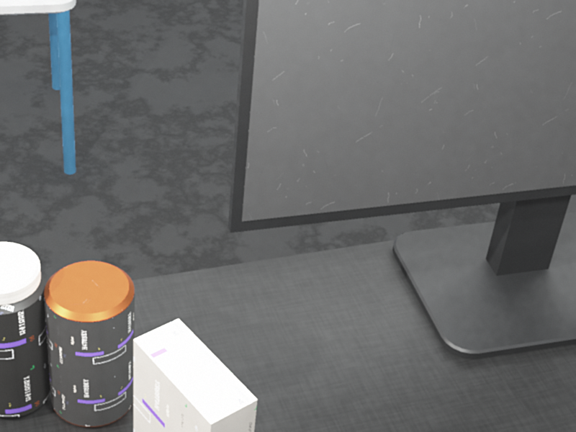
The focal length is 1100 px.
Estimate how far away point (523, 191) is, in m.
0.962
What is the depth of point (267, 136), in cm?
84.7
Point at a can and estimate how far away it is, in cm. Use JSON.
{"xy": [91, 343], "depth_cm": 80.2}
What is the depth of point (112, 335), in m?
0.806
